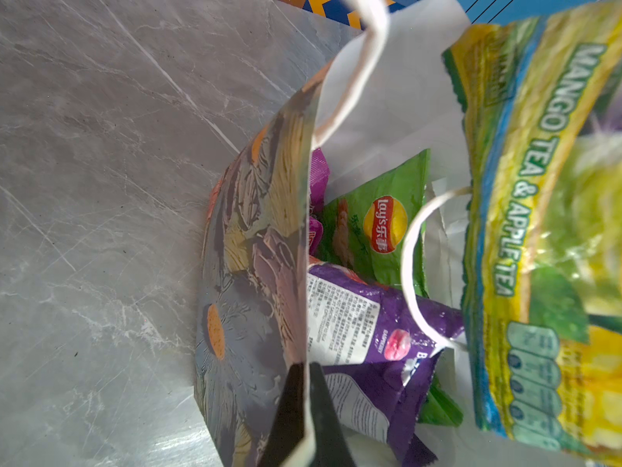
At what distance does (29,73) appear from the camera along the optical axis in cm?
27.9

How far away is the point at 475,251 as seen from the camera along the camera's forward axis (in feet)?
0.297

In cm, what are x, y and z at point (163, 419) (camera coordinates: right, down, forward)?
(-15.4, 18.0, 27.3)

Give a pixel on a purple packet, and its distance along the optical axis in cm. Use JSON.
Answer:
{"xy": [370, 323], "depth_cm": 14.6}

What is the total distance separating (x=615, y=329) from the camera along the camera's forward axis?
7.2cm

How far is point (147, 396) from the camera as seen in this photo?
271 mm

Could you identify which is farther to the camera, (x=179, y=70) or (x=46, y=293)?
(x=179, y=70)

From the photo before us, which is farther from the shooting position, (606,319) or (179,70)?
(179,70)

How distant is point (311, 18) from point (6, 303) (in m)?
0.559

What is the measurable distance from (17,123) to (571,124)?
1.421 feet

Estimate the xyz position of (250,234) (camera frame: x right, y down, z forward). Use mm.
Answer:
(-31, 0, 133)

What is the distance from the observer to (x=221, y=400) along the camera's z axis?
6.86 inches

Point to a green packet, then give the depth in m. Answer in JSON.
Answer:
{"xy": [380, 226], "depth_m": 0.191}

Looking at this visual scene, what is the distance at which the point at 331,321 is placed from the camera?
0.486 ft

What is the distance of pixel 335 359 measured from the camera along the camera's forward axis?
148mm

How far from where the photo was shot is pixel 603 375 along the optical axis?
0.242ft

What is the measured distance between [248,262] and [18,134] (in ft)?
1.057

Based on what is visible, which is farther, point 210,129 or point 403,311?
point 210,129

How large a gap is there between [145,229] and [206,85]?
0.204 metres
